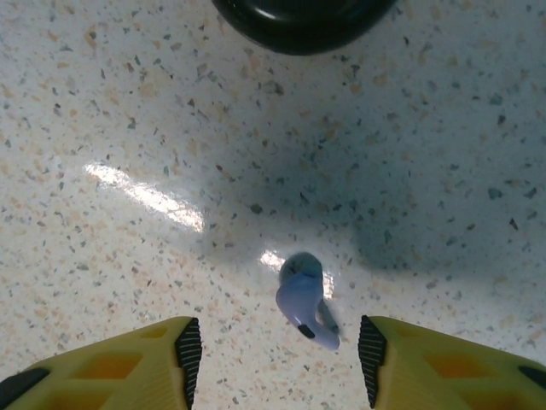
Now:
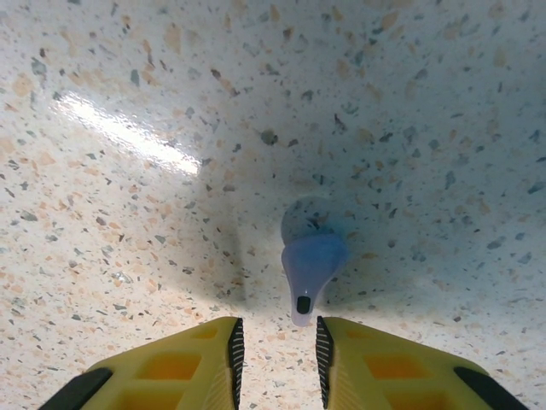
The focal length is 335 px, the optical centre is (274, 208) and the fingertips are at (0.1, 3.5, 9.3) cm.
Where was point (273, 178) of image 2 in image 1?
[260, 237]
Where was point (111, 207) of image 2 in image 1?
[143, 259]
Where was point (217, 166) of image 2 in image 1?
[220, 229]
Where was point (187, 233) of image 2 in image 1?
[198, 279]
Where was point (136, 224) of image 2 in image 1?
[160, 272]
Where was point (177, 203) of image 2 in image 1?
[191, 256]
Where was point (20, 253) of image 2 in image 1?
[72, 295]
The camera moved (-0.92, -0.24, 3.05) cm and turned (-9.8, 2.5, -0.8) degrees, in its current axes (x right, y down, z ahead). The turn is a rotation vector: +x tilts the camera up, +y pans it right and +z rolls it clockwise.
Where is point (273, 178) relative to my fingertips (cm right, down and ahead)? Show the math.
Match in image 1: (260, 237)
Lens distortion: small
Corrected for the turn = (260, 237) rotated by (9.8, -2.5, 0.8) degrees = (245, 179)
Parallax in x = 245 - 273 = -28 px
Pixels from centre = 245 - 274 = -29 px
Depth = (focal length * move right - pixels from centre * move ahead) / parallax = (335 * (-0.92) - (-29) * 3.05) / (-28) = (-308.2 - (-88.45)) / (-28) = -219.75 / (-28) = 7.8 cm
Right of the camera = (x - centre x) * depth / focal length = (273 - 274) * 7.8 / 335 = 0.0 cm
Down from the camera = (y - centre y) * depth / focal length = (178 - 208) * 7.8 / 335 = -0.7 cm
From the fingertips = (right, down, depth) - fingertips = (0.0, -0.7, 7.8) - (0.1, 3.5, 9.3) = (-0.1, -4.2, -1.5) cm
Is that point where the fingertips would close? no
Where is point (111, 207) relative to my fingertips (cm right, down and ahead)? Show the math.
Match in image 1: (143, 259)
Lens distortion: small
Corrected for the turn = (143, 259) rotated by (9.8, -2.5, 0.8) degrees = (127, 200)
Parallax in x = 127 - 111 = 16 px
Pixels from centre = 127 - 274 = -147 px
Depth = (focal length * move right - pixels from centre * move ahead) / parallax = (335 * (-0.92) - (-147) * 3.05) / 16 = (-308.2 - (-448.35)) / 16 = 140.15 / 16 = 8.8 cm
Right of the camera = (x - centre x) * depth / focal length = (111 - 274) * 8.8 / 335 = -4.3 cm
Down from the camera = (y - centre y) * depth / focal length = (207 - 208) * 8.8 / 335 = 0.0 cm
From the fingertips = (right, down, depth) - fingertips = (-4.3, 0.0, 8.8) - (0.1, 3.5, 9.3) = (-4.4, -3.5, -0.5) cm
Is that point where the fingertips would close? no
